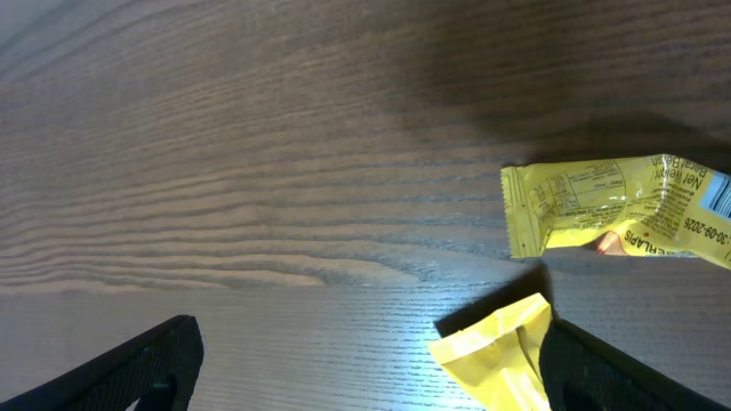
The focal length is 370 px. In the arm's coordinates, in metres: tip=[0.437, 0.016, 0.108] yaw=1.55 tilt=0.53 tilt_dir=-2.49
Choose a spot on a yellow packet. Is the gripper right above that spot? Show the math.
Yellow packet: pixel (651, 200)
Where the gripper would land: (438, 257)
Gap right in the image: about 0.089 m
Gap up in the image: about 0.034 m
Image right, in the arm's axes = (cos(yaw), sin(yaw)) = (cos(1.55), sin(1.55)) = (0.021, 1.000)
Image up, in the arm's axes = (-sin(yaw), cos(yaw)) = (-1.000, 0.021)
Move = gap right * image right + gap up * image up = 0.089 * (0.021, 1.000) + 0.034 * (-1.000, 0.021) = (-0.032, 0.090) m
New position = tip + move = (0.437, 0.016) + (-0.032, 0.090) = (0.405, 0.106) m
Distance to move = sqrt((-0.032)^2 + 0.090^2) = 0.096 m
Lined up (within 0.02 m)? 0.096 >= 0.02, so no
